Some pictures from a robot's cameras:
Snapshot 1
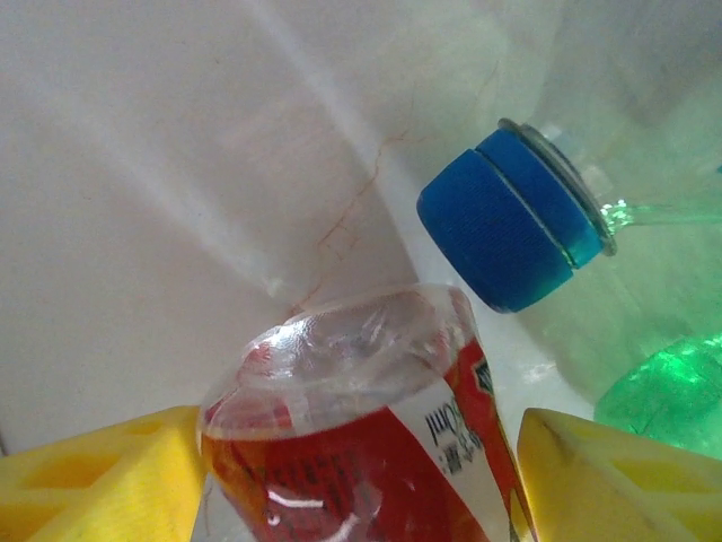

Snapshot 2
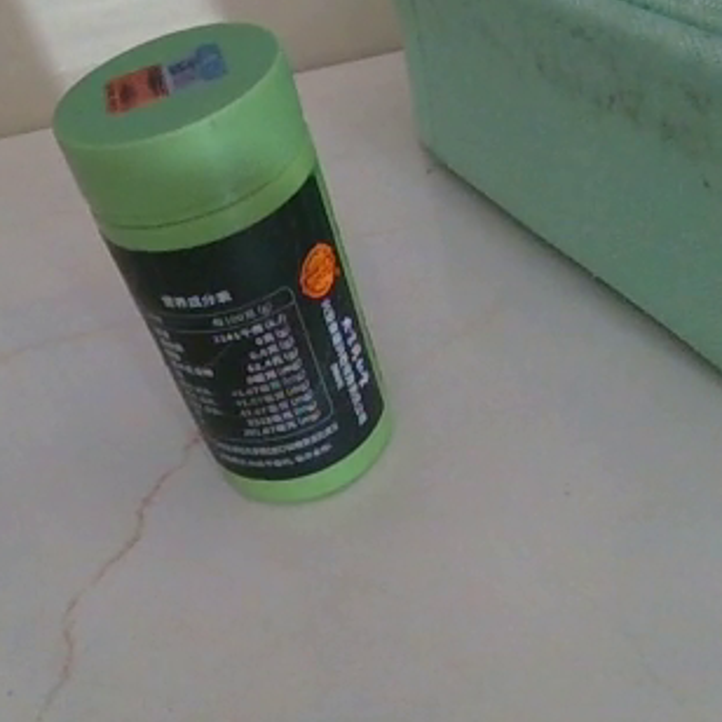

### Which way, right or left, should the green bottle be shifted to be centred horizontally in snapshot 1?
Left.

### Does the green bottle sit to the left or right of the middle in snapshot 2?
Left.

